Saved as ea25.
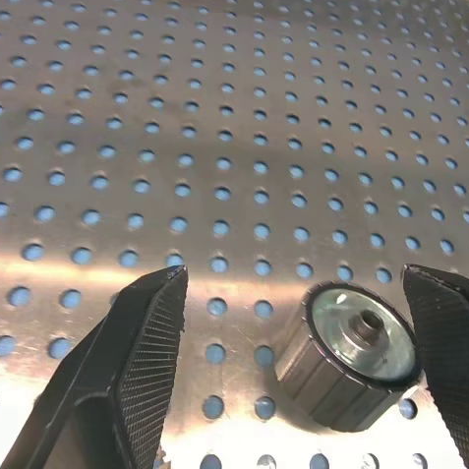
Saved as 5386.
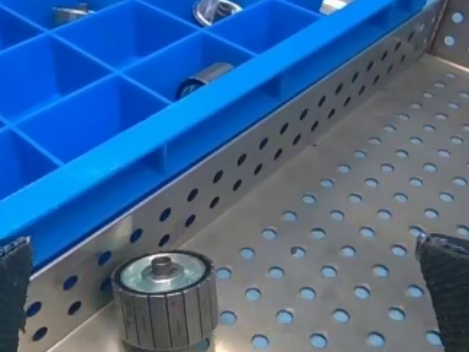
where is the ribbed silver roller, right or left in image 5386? Left.
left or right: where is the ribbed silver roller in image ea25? Right.
